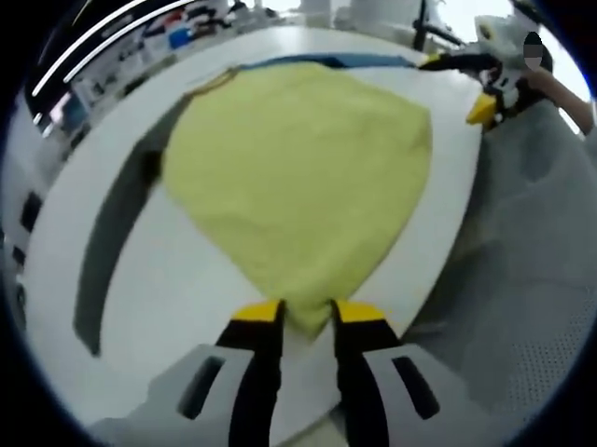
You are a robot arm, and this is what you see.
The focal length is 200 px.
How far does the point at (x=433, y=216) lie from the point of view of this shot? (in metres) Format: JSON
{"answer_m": 0.148}
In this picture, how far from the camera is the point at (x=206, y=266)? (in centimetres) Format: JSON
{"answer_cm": 13.8}
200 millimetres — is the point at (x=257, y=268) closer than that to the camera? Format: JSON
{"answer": true}
